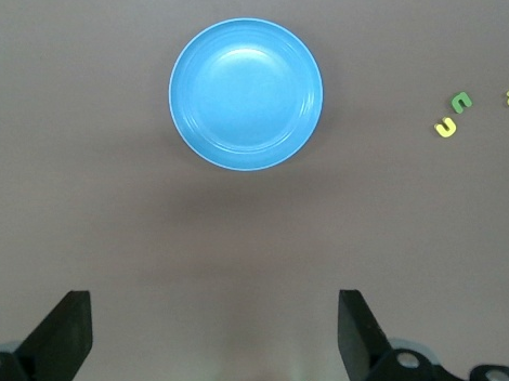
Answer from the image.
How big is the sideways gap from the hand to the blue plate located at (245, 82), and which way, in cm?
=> 1.3 centimetres to the right.
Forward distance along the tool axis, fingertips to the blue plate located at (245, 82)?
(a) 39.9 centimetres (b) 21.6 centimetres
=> (a) 39.9 centimetres
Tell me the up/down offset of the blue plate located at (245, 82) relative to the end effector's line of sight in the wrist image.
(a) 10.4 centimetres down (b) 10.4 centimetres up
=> (b) 10.4 centimetres up
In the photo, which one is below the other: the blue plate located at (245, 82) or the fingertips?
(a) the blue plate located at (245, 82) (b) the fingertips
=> (b) the fingertips
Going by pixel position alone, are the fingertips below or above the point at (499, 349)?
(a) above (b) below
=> (a) above
